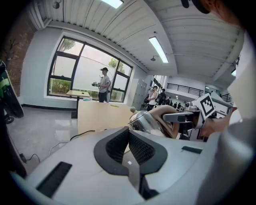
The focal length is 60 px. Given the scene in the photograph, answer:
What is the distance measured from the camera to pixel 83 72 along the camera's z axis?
1.837 metres

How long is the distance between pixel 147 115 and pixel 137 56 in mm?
3200

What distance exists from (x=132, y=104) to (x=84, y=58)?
289.7 centimetres

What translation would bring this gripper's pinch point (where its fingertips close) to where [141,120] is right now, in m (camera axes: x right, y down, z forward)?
(0.031, 0.004, 0.068)

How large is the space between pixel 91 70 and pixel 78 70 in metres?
0.469

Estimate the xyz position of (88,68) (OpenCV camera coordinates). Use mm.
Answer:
(-1514, -1253, 1897)

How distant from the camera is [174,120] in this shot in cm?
15.6

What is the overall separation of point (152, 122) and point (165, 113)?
0.193 feet

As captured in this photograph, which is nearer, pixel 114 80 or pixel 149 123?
pixel 149 123

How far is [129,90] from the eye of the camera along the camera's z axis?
3.285m

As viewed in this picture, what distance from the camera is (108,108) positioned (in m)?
0.915

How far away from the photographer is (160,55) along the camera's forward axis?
5.168 feet

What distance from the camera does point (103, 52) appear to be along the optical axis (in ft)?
6.626

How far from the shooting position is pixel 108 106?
1.012 m

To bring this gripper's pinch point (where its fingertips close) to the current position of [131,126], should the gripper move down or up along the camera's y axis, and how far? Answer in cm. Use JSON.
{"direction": "down", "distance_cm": 2.8}

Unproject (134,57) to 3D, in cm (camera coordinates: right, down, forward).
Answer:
(33.9, -220.0, 268.4)

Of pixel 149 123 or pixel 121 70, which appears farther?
pixel 121 70

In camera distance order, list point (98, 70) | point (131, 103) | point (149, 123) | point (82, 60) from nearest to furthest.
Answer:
point (149, 123) < point (82, 60) < point (98, 70) < point (131, 103)

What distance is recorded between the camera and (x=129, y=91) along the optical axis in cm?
320.4

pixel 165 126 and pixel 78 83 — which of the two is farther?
pixel 78 83

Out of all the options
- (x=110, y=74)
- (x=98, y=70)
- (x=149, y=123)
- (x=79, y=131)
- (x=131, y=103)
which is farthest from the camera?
(x=131, y=103)

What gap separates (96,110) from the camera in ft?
2.253

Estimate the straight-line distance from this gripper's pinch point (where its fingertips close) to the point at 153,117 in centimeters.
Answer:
10.2

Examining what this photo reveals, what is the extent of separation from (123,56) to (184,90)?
5224mm

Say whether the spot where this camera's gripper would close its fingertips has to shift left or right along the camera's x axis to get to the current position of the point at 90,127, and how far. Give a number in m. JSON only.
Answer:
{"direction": "left", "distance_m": 0.290}

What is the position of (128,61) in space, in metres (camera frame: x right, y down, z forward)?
(-0.007, -1.983, 2.742)

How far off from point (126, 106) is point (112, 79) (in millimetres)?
1933
